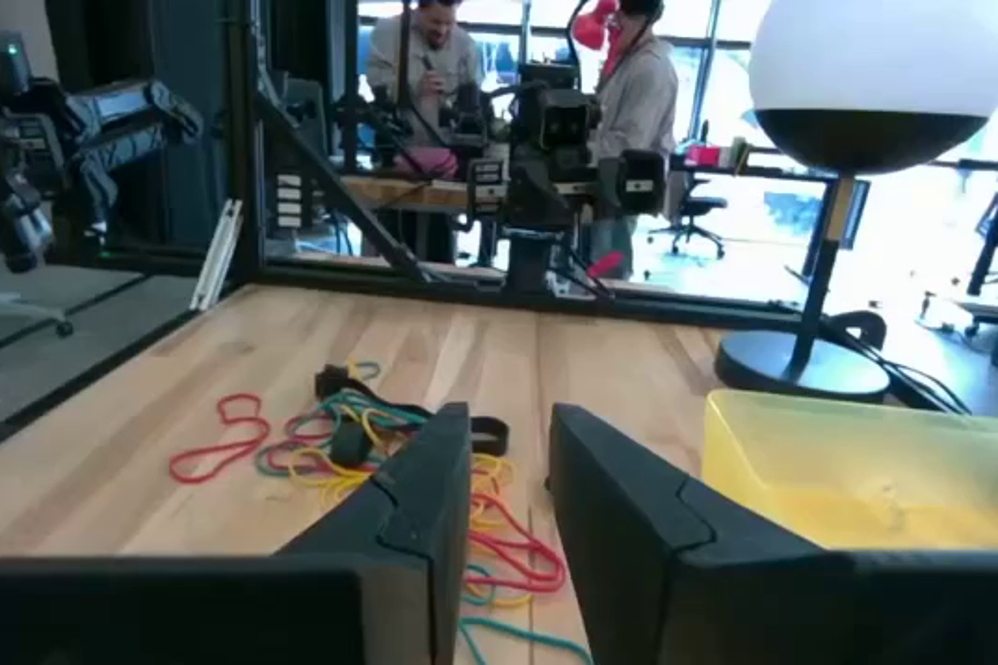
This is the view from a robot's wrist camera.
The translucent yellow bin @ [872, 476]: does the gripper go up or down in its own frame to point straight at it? down
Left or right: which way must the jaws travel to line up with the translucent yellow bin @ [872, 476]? right
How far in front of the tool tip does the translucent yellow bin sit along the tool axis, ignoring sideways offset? around 26.8cm
